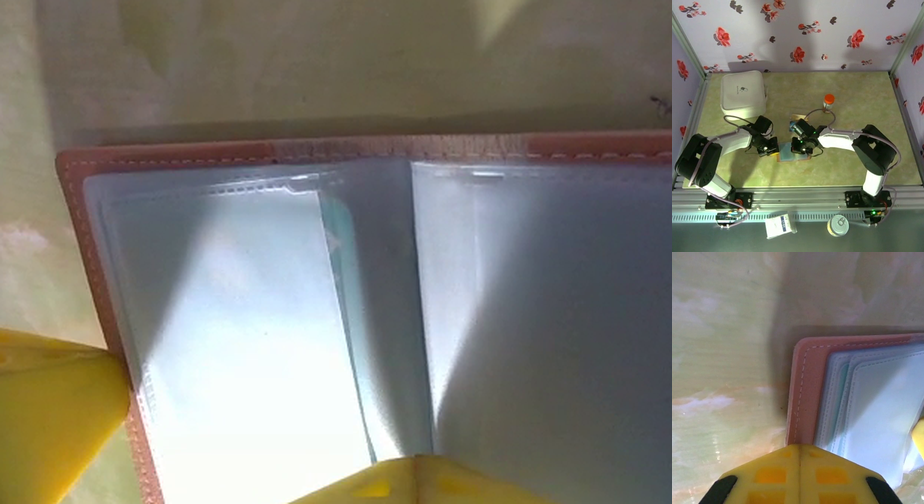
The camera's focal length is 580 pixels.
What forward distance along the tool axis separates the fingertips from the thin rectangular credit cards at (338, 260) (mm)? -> 14 mm
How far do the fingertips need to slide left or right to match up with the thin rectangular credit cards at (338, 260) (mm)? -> 12 mm left
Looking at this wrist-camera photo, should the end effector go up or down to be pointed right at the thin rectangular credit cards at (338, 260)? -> up
